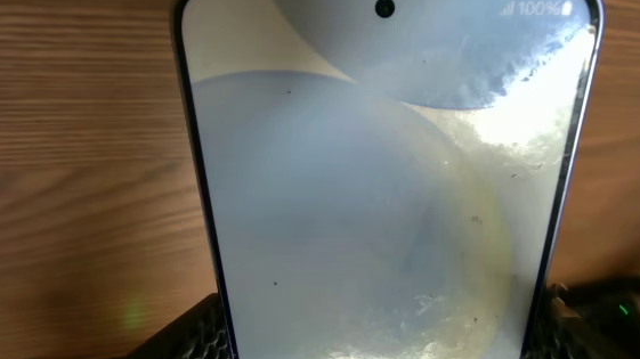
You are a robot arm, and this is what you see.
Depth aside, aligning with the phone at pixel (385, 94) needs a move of 0.5 cm to the right and 5.6 cm up.
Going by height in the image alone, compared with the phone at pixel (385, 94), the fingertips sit lower.
